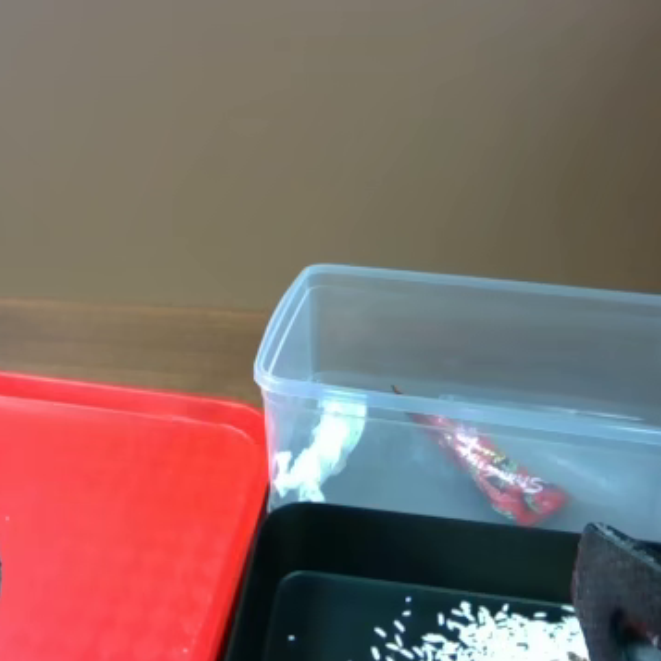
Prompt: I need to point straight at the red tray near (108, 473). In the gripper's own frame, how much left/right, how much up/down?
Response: Left 4.6 inches, down 6.9 inches.

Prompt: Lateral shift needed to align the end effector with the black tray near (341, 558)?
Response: Right 1.1 inches.

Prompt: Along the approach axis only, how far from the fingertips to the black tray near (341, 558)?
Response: ~6.6 inches.

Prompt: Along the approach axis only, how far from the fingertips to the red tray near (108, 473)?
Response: ~9.7 inches.

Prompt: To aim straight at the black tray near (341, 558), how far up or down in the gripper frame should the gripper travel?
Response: Down 6.7 inches.

